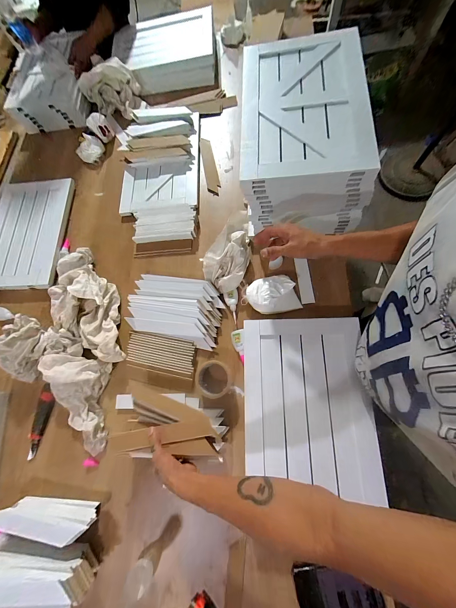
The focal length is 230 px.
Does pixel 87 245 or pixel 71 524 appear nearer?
pixel 71 524

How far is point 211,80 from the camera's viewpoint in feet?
3.143

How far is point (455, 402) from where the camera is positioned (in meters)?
0.218

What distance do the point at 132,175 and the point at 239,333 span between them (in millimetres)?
701

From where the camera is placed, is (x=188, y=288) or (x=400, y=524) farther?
(x=188, y=288)

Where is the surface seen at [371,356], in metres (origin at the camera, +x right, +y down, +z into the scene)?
(0.251, 0.092, 0.406)

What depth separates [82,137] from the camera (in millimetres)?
903

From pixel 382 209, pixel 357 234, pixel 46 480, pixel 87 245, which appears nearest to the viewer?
pixel 357 234

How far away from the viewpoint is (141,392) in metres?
0.580

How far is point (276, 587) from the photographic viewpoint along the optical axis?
485 millimetres

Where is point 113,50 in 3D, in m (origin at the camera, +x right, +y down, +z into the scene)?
(-0.468, -1.033, 0.945)

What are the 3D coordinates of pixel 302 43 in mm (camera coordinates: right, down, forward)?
(182, -641, 570)

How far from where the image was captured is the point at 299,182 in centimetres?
48.9

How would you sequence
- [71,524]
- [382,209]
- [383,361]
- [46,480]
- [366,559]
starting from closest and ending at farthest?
[366,559]
[383,361]
[71,524]
[46,480]
[382,209]

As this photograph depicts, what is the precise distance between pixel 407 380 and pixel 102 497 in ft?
2.387

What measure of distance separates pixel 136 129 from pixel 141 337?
0.810 meters

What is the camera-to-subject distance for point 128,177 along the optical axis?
2.768 ft

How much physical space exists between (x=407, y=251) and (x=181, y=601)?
0.812 m

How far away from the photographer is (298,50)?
1.874 feet

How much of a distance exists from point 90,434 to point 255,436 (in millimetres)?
427

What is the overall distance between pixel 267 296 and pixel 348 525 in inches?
17.58

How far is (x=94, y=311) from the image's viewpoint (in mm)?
686

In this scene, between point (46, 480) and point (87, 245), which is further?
point (87, 245)
